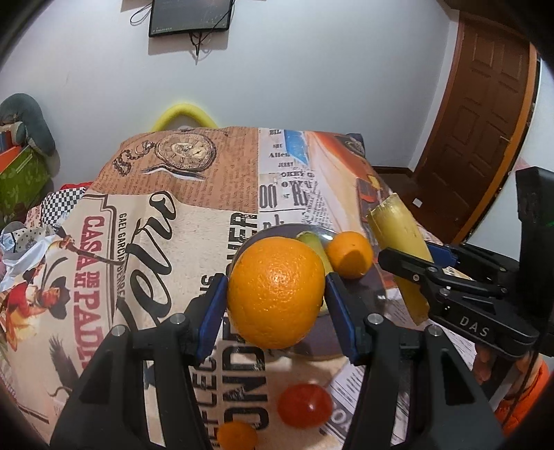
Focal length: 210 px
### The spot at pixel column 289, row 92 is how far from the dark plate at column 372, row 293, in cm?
120.2 cm

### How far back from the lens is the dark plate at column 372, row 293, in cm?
24.4 cm

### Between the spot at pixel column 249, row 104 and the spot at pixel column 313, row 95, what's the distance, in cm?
40.2 cm

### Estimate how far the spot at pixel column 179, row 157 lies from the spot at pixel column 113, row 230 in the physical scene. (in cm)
18.8 cm

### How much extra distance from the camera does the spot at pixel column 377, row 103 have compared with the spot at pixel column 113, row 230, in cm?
104.5 cm

